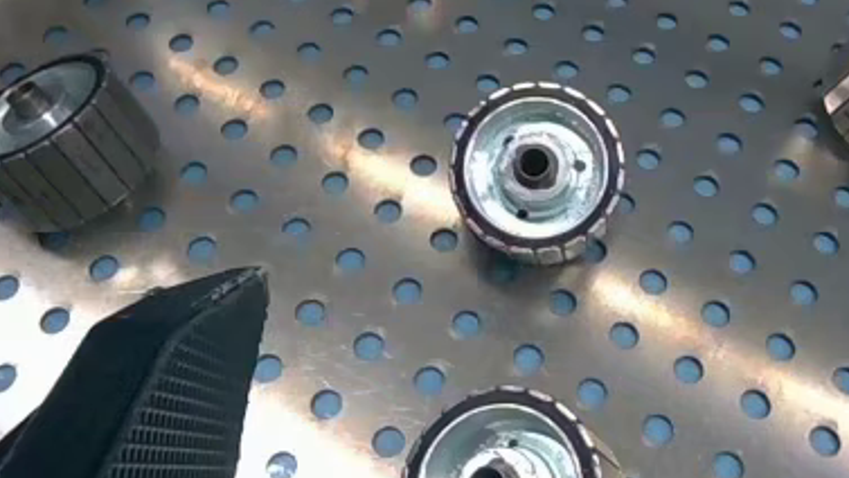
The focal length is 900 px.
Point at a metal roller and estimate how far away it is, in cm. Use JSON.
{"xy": [59, 145], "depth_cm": 19.7}
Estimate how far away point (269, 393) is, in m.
0.203
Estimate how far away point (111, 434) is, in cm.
6.7
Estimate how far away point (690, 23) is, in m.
0.268
